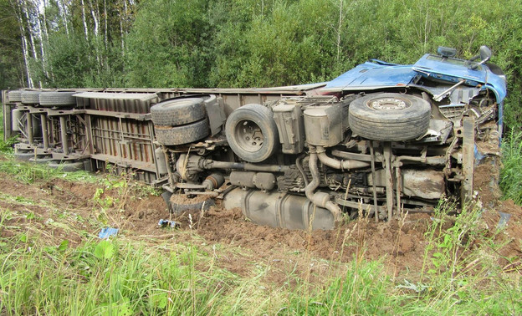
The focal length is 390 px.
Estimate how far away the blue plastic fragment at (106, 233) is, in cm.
396.2
